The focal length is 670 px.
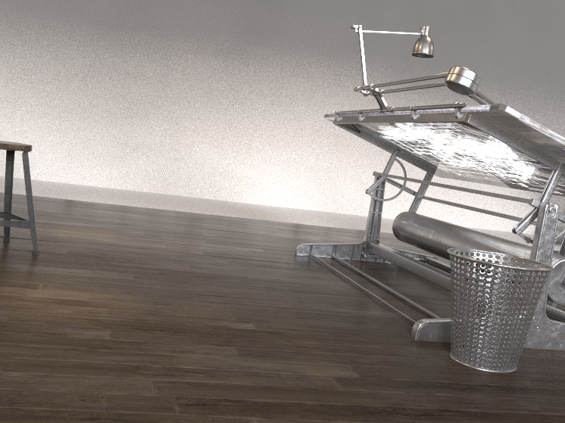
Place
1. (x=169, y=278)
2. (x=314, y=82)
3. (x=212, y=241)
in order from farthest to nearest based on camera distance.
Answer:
(x=314, y=82)
(x=212, y=241)
(x=169, y=278)

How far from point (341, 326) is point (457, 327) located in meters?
0.46

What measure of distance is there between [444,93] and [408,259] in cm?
465

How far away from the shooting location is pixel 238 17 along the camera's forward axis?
725 cm

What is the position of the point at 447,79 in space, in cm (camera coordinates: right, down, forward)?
(60, -48, 244)

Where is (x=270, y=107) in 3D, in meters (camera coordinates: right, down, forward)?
(-0.13, -1.16, 7.46)

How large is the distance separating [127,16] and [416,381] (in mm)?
5878

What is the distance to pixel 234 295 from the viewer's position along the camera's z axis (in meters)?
2.91

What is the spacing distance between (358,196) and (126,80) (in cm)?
294

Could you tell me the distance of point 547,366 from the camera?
2486mm

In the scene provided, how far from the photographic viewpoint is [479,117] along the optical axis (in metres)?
2.62

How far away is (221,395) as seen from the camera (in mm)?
1756

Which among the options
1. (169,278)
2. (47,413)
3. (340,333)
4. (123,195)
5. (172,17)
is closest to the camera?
(47,413)

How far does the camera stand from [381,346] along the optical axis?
2442 millimetres

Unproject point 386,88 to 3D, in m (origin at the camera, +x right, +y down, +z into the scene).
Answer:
(1.20, -1.41, 7.77)

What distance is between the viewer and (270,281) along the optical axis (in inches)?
130

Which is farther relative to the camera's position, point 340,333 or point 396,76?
point 396,76

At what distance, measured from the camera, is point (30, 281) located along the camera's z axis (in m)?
2.65

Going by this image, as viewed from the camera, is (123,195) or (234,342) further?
(123,195)

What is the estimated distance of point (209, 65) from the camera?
23.8 feet

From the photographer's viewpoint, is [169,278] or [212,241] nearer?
[169,278]

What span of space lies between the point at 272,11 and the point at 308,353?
5.76 metres

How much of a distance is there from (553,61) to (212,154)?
429cm
